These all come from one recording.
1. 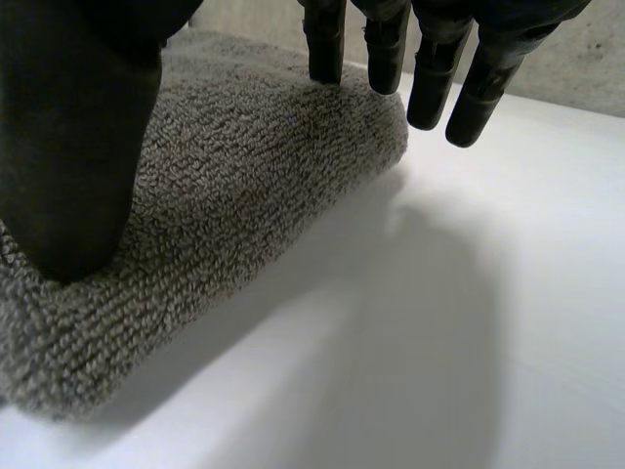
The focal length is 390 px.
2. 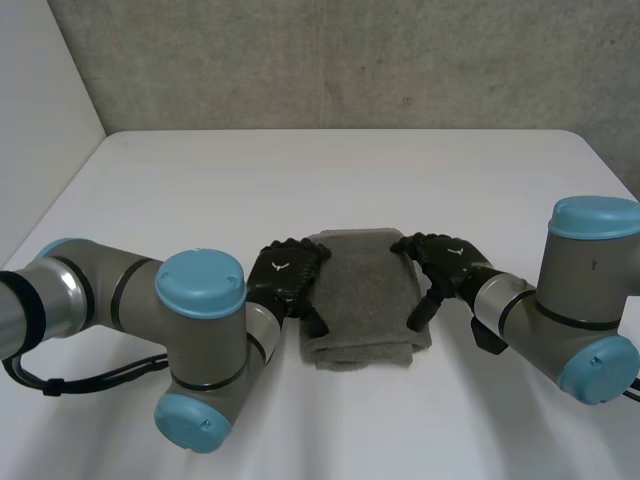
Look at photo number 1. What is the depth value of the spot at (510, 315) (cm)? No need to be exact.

The depth is 21 cm.

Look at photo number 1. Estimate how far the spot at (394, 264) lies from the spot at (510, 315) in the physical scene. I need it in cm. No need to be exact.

I get 7 cm.

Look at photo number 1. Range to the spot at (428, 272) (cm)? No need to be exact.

Approximately 24 cm.

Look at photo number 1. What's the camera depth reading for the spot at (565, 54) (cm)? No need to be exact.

Maybe 51 cm.

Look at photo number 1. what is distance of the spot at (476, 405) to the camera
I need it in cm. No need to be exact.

The camera is 17 cm from the spot at (476, 405).

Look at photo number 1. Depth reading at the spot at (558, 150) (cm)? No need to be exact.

Maybe 38 cm.

